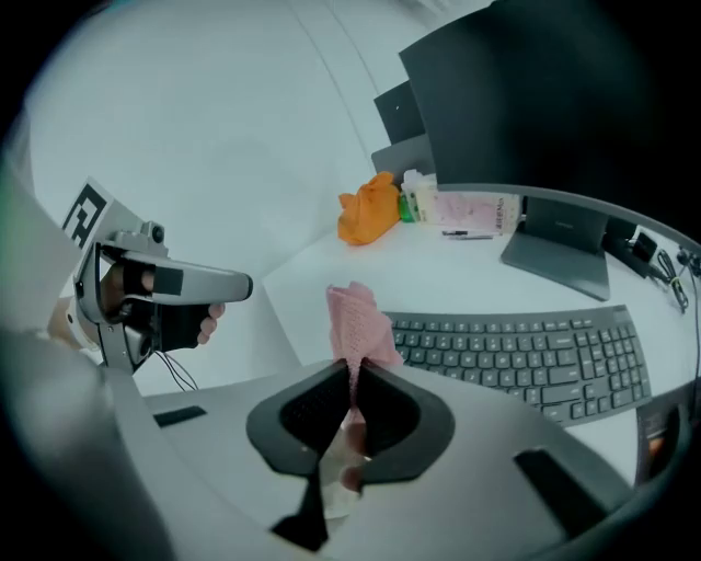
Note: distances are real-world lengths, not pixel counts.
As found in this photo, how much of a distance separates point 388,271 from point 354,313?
0.276m

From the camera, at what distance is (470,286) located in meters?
0.246

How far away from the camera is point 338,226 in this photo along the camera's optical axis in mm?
514

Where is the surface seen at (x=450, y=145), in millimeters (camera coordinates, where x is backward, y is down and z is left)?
(-240, -262, -189)

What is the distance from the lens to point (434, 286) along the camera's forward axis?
0.919ft

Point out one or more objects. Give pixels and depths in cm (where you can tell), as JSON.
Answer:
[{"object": "pink cloth", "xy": [356, 322], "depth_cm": 10.4}, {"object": "orange bag", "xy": [366, 210], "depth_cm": 47.7}, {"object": "monitor stand", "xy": [559, 256]}, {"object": "black keyboard", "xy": [527, 357]}]

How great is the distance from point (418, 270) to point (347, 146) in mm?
807

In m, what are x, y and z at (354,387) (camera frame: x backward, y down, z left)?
(-0.096, 0.069, -0.001)

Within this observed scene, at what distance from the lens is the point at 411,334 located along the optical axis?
0.666 feet

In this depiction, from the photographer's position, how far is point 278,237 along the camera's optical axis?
0.683 meters

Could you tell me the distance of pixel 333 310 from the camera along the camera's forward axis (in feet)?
0.377

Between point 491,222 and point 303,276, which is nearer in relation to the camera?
point 491,222

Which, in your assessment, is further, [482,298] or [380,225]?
[380,225]

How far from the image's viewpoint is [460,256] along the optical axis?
308mm

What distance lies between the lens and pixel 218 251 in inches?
21.75

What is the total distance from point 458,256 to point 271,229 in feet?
2.263

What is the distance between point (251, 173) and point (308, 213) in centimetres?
30.0
